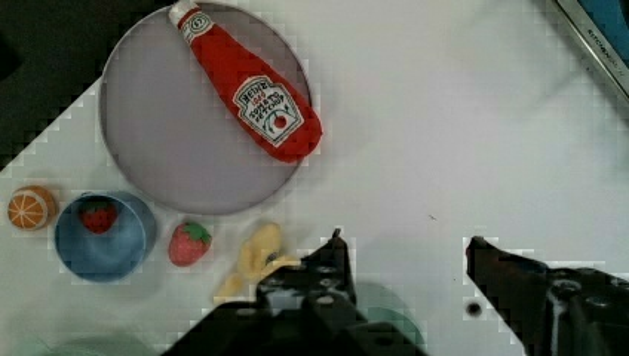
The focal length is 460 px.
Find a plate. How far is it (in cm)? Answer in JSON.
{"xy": [162, 149], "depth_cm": 54.0}
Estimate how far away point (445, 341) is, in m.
0.549
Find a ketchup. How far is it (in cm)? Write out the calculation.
Pixel: (252, 92)
Edges: (221, 99), (261, 59)
Span in the image = √((261 - 221)² + (99 - 59)²) = 57 px
True span ≈ 6.2 cm
Depth = focal length · true span / span in the image = 460 · 6.2 / 57 = 50.0 cm
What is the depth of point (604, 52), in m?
0.540
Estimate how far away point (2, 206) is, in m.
0.544
